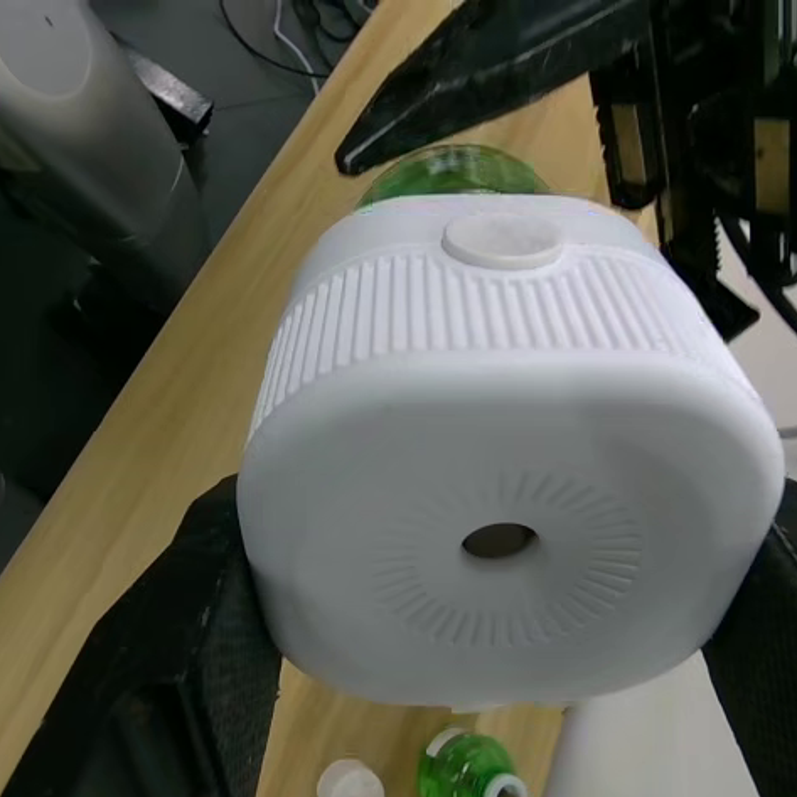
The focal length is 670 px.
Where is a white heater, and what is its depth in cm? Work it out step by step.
Position in the image: (513, 524)
Edges: (246, 450), (780, 450)
Span in pixels = 780 − 246 = 534 px
Actual span ≈ 5.3 cm
Distance = focal length × actual span / span in pixels = 670 × 5.3 / 534 = 6.6 cm
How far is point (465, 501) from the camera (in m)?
0.07
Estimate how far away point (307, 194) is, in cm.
36.2
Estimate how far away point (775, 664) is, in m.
0.07
